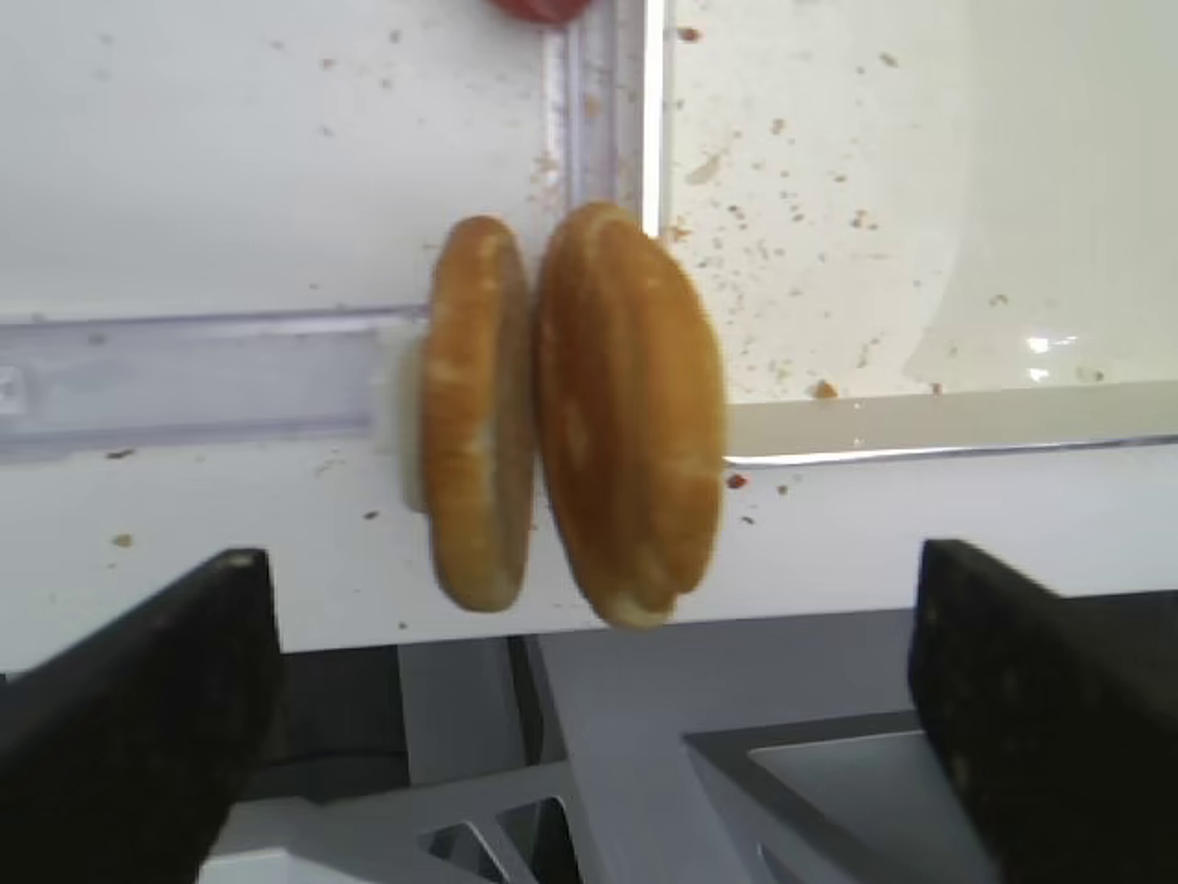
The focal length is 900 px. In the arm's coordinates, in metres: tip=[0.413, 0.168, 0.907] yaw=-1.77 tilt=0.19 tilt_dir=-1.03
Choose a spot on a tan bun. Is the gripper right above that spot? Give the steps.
Tan bun: at (628, 360)
Where the gripper would land: (539, 436)
Error right in the image ≈ 0.014 m
Error up in the image ≈ 0.023 m
Image right, in the arm's axes = (cos(yaw), sin(yaw)) = (cos(-1.77), sin(-1.77)) = (-0.198, -0.980)
Image up, in the arm's axes = (-sin(yaw), cos(yaw)) = (0.980, -0.198)
Move = error right · image right + error up · image up = 0.014 · (-0.198, -0.980) + 0.023 · (0.980, -0.198) = (0.020, -0.018) m
Target = tip + move = (0.413, 0.168) + (0.020, -0.018) = (0.433, 0.150) m
Distance to move = √(0.020² + (-0.018)²) = 0.027 m
Lined up (within 0.02 m)? 0.027 ≥ 0.02, so no
